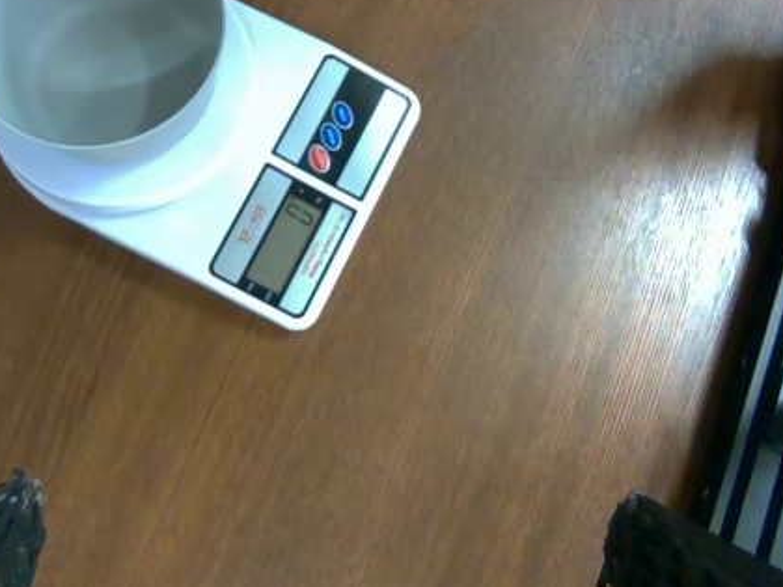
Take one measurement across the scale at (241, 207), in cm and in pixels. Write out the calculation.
True span ≈ 15.2 cm
Opposite edges: (135, 250), (256, 10)
Span in the image = sqrt((256 - 135)^2 + (250 - 10)^2) = 269 px
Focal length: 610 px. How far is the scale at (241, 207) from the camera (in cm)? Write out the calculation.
Distance from the camera = focal length * true span / span in the image = 610 * 15.2 / 269 = 34.5 cm
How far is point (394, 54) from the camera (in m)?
0.366
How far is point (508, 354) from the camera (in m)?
0.337
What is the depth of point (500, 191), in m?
0.354
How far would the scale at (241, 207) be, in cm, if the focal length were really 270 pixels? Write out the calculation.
Distance from the camera = focal length * true span / span in the image = 270 * 15.2 / 269 = 15.3 cm
